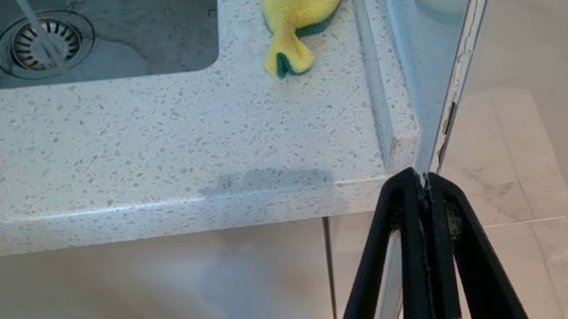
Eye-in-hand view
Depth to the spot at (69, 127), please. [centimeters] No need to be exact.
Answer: 36
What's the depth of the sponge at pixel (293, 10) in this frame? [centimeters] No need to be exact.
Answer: 37
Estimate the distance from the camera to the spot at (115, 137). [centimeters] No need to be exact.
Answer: 35
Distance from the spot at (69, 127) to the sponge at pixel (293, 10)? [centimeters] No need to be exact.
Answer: 16
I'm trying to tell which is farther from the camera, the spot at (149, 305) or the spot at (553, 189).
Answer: spot at (149, 305)
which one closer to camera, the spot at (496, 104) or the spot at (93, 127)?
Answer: spot at (496, 104)
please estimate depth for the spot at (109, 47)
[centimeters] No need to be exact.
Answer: 68
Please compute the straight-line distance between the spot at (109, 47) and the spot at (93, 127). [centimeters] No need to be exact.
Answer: 36
